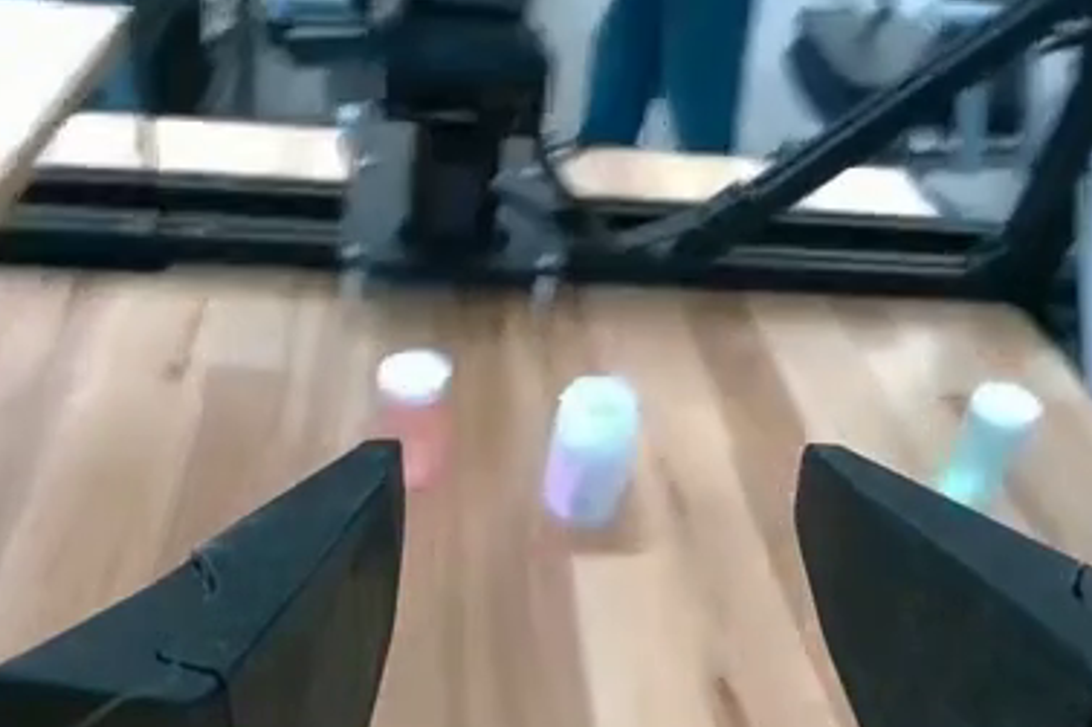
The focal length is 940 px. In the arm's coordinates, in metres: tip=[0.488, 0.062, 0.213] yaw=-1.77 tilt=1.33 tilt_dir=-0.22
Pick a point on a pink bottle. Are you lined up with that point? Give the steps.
Pink bottle: at (415, 372)
Where the gripper would land, going straight down: below the image
Error right in the image ~ -0.045 m
Error up in the image ~ 0.222 m
Image right, in the arm's axes = (cos(yaw), sin(yaw)) = (cos(-1.77), sin(-1.77)) = (-0.198, -0.980)
Image up, in the arm's axes = (-sin(yaw), cos(yaw)) = (0.980, -0.198)
Move = error right * image right + error up * image up = -0.045 * (-0.198, -0.980) + 0.222 * (0.980, -0.198) = (0.226, 0.000) m
Goal = tip + move = (0.488, 0.062) + (0.226, 0.000) = (0.714, 0.062) m
Distance to move = sqrt(0.226**2 + 0.000**2) = 0.226 m
Lined up (within 0.02 m)? 0.226 >= 0.02, so no
